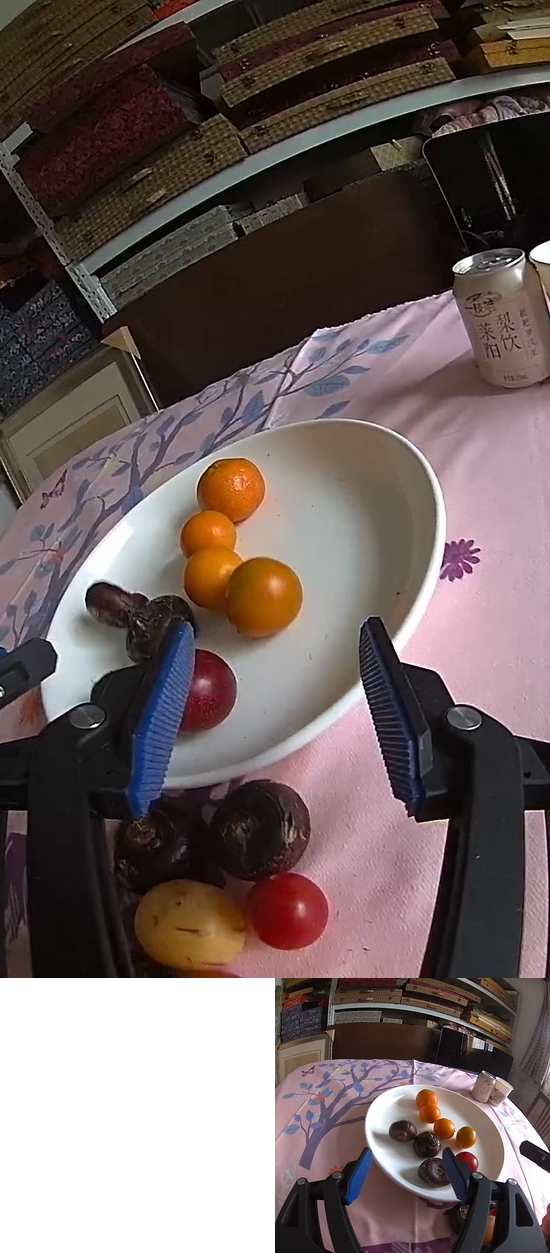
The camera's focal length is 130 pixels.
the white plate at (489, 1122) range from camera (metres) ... 0.253
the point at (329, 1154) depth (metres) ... 0.162
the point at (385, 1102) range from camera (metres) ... 0.241
